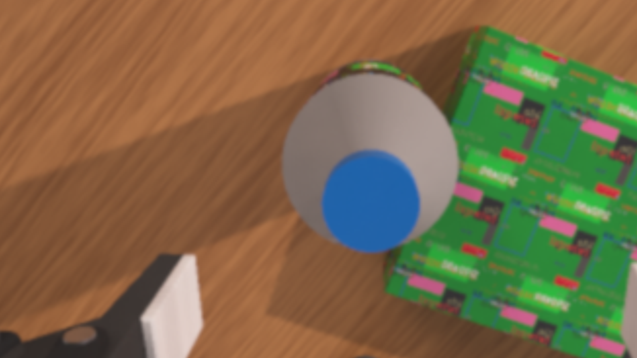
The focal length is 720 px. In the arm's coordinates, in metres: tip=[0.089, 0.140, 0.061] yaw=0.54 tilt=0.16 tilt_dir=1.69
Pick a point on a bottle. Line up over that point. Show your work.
Bottle: at (370, 179)
Spot straight below the gripper: (397, 205)
Error right in the image: about -0.009 m
Error up in the image: about 0.009 m
Image right, in the arm's axes = (cos(yaw), sin(yaw)) = (cos(0.54), sin(0.54)) = (0.858, 0.514)
Image up, in the arm's axes = (-sin(yaw), cos(yaw)) = (-0.514, 0.858)
Move = error right * image right + error up * image up = -0.009 * (0.858, 0.514) + 0.009 * (-0.514, 0.858) = (-0.012, 0.003) m
New position = tip + move = (0.089, 0.140) + (-0.012, 0.003) = (0.077, 0.143) m
Distance to move = sqrt((-0.012)^2 + 0.003^2) = 0.012 m
Lined up before the move (within 0.02 m)? 0.012 < 0.02, so yes
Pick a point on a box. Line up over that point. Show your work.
Box: at (567, 198)
Spot straight below the gripper: (397, 205)
Error right in the image: about 0.098 m
Error up in the image: about -0.035 m
Image right, in the arm's axes = (cos(yaw), sin(yaw)) = (cos(0.54), sin(0.54)) = (0.858, 0.514)
Image up, in the arm's axes = (-sin(yaw), cos(yaw)) = (-0.514, 0.858)
Move = error right * image right + error up * image up = 0.098 * (0.858, 0.514) + (-0.035) * (-0.514, 0.858) = (0.102, 0.020) m
New position = tip + move = (0.089, 0.140) + (0.102, 0.020) = (0.191, 0.160) m
Distance to move = sqrt(0.102^2 + 0.020^2) = 0.104 m
Lined up before the move (within 0.02 m)? 0.104 >= 0.02, so no
